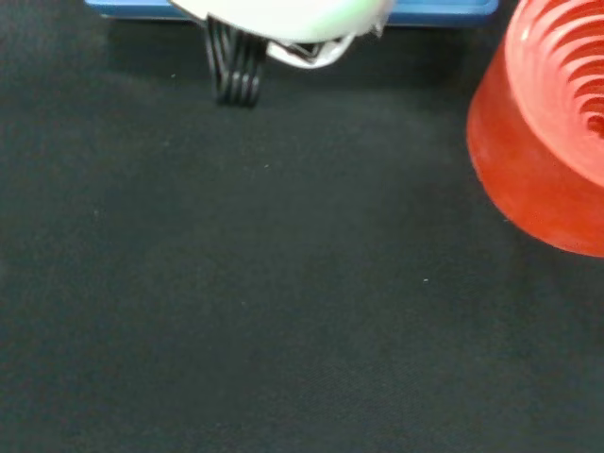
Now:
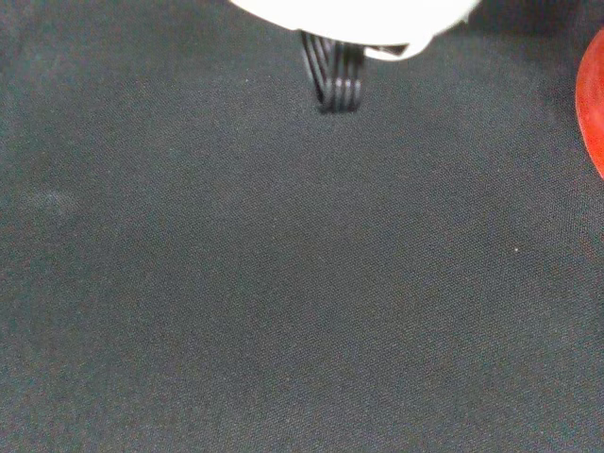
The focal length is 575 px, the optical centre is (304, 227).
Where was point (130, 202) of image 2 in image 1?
[59, 265]
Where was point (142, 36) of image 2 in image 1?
[67, 111]
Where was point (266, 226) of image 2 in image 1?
[191, 277]
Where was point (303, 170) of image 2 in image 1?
[224, 222]
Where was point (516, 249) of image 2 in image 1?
[426, 279]
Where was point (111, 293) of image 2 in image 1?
[42, 355]
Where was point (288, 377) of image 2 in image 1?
[219, 423]
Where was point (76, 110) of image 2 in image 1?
[5, 183]
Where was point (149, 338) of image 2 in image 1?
[80, 396]
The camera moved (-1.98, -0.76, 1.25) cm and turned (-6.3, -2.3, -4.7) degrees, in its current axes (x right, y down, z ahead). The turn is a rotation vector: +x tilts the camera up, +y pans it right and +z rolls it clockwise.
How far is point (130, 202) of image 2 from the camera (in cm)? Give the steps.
Same point in image 1: (59, 265)
Lens distortion: small
Corrected for the turn = (59, 265) rotated by (6.3, 2.3, 4.7) degrees = (86, 183)
Shift in x = 86 − 130 = -44 px
Pixels from centre = 86 − 304 = -218 px
Depth = (focal length × move right − pixels from centre × move ahead) / shift = (575 × (-1.98) − (-218) × 1.25) / (-44) = (-1138.5 − (-272.5)) / (-44) = -866 / (-44) = 19.7 cm
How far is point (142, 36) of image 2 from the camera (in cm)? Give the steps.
Same point in image 1: (67, 111)
Lens distortion: small
Corrected for the turn = (67, 111) rotated by (6.3, 2.3, 4.7) degrees = (100, 27)
Shift in x = 100 − 142 = -42 px
Pixels from centre = 100 − 304 = -204 px
Depth = (focal length × move right − pixels from centre × move ahead) / shift = (575 × (-1.98) − (-204) × 1.25) / (-42) = (-1138.5 − (-255)) / (-42) = -883.5 / (-42) = 21.0 cm
